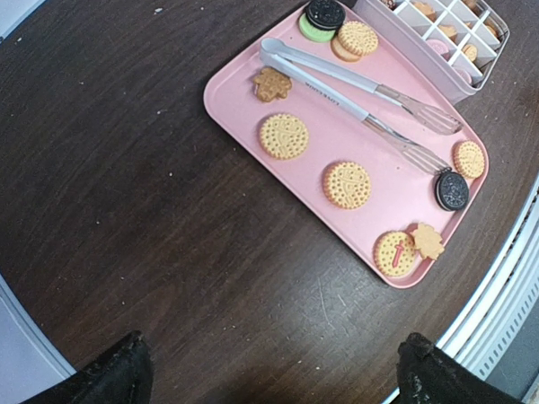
[request] Would shoving the tray at <402, 201> rightward bring it closer to the middle of the picture?
[reply] no
[request] On which side of the black cookie at <453, 192>, right or left as the camera sees it, should a brace go so it doesn't tip when the gripper pulls it sideways?
[reply] left
[request] If a visual-servo error is the golden cookie at <283, 132>'s pixel position minus the black cookie at <453, 192>'s, does the x part of that error point right or left?
[reply] left
